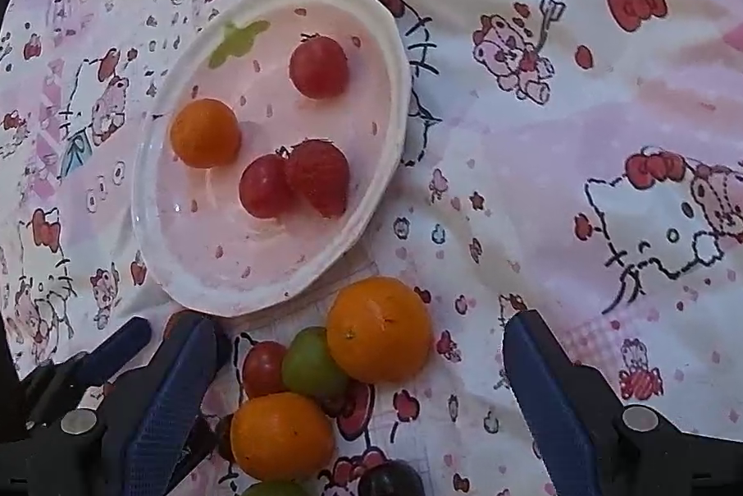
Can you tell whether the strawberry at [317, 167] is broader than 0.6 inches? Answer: Yes.
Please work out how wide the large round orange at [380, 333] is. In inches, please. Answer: Roughly 1.6 inches.
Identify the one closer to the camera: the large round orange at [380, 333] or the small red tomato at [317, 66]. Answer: The large round orange.
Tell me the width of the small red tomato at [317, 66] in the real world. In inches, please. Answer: Roughly 1.3 inches.
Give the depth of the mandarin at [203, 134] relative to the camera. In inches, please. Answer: Roughly 11.2 inches.
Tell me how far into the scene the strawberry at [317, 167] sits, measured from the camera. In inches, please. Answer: Roughly 9.5 inches.
